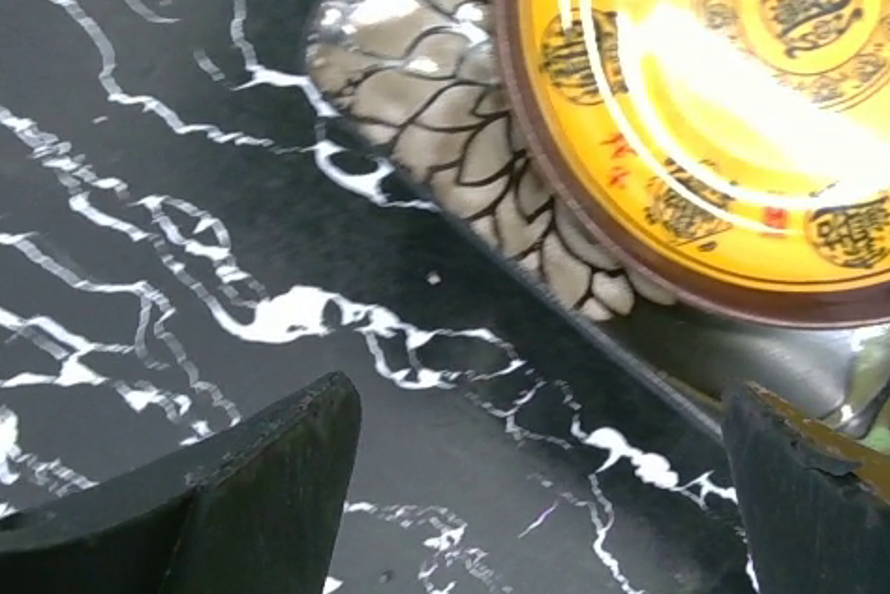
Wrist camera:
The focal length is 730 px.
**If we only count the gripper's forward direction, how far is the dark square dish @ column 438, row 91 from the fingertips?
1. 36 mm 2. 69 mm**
2

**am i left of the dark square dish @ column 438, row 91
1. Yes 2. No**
2

